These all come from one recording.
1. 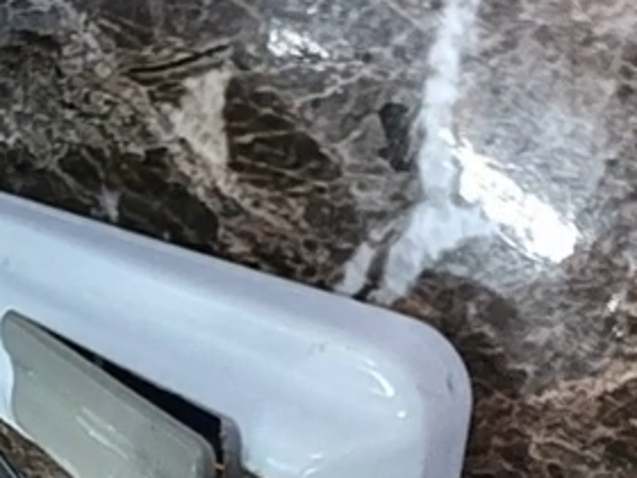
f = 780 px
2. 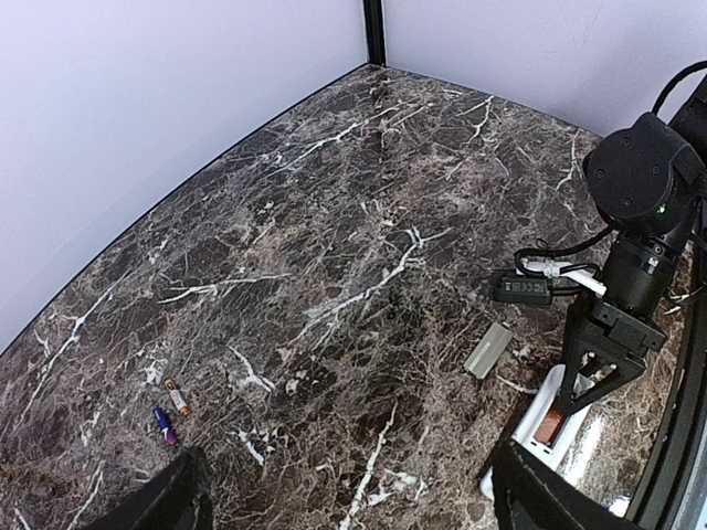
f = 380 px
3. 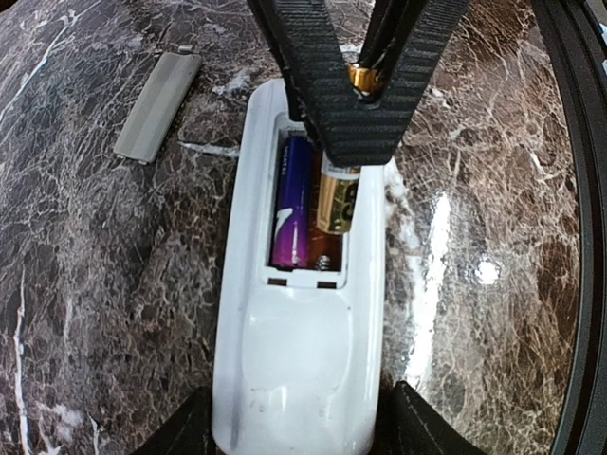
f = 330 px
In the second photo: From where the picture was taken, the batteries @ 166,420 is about 32.4 centimetres away.
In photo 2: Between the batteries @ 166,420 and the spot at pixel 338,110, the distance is 55.8 centimetres.
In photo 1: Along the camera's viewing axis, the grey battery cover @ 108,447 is 10.8 centimetres out.
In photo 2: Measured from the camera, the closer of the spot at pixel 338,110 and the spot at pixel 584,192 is the spot at pixel 584,192.
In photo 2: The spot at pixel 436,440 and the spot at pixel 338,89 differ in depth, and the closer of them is the spot at pixel 436,440.
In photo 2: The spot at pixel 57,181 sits 42.5 centimetres from the camera.
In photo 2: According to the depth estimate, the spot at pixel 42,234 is 43.6 centimetres from the camera.
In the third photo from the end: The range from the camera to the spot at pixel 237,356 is 9.8 centimetres.
